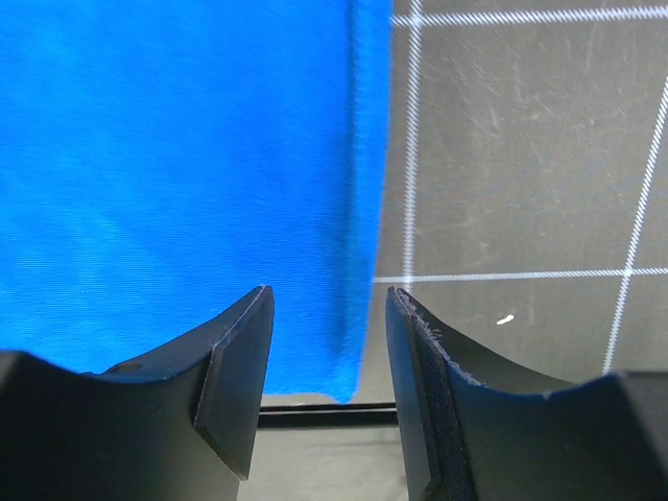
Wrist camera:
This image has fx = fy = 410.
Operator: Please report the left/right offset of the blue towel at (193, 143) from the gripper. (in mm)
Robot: Left: 56mm.
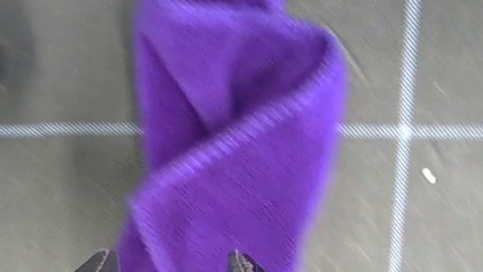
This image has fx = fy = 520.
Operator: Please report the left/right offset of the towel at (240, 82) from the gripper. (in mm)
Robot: Right: 25mm.
